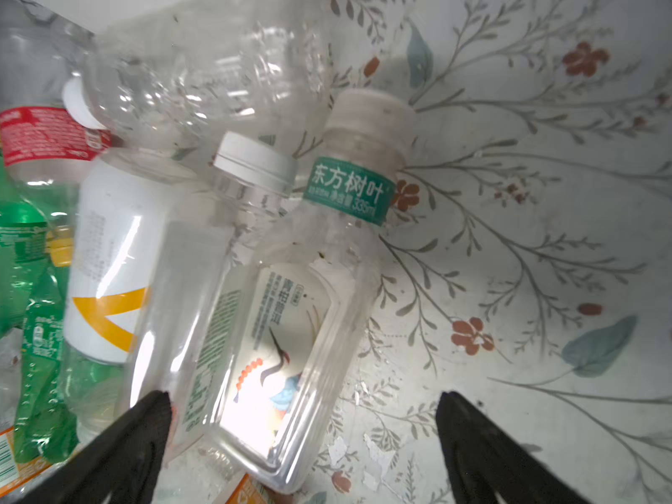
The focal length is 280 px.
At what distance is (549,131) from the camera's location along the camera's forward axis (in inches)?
5.47

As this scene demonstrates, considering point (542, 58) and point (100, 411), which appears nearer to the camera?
point (542, 58)

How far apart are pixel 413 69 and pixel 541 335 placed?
0.14 metres

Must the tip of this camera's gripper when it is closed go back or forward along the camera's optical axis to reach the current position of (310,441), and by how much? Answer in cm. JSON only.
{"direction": "forward", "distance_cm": 2.7}

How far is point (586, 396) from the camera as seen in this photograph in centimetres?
14.3

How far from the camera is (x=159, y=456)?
83 millimetres

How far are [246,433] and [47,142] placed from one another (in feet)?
0.65

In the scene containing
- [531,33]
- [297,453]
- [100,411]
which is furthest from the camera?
[100,411]

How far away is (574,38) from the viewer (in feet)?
0.44

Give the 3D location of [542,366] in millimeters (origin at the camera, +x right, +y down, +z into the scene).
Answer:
(96, 50, 146)

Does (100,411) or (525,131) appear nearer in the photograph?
(525,131)

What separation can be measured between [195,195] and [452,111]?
0.444 feet

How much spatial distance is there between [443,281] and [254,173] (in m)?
0.11

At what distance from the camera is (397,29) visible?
5.93 inches

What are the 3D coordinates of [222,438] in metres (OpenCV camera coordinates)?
(-0.051, 0.078, 0.123)

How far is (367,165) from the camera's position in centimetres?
12.1

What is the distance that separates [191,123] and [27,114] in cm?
11.8

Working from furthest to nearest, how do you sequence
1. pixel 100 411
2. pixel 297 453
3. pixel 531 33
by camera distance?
pixel 100 411 → pixel 531 33 → pixel 297 453

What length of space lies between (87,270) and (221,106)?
10.2 centimetres

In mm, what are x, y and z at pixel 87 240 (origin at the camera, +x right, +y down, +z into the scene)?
(-122, -5, 126)

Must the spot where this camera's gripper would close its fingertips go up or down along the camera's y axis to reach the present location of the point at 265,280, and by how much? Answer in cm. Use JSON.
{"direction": "up", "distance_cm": 3.7}

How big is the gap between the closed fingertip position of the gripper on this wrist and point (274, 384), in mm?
26

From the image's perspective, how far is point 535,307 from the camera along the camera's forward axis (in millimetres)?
145

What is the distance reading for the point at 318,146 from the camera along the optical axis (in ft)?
0.54

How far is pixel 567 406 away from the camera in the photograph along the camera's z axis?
5.71 inches

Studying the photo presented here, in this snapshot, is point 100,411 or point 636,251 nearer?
point 636,251

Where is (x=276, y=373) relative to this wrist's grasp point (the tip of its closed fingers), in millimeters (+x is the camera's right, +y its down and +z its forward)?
(-13, -2, 21)
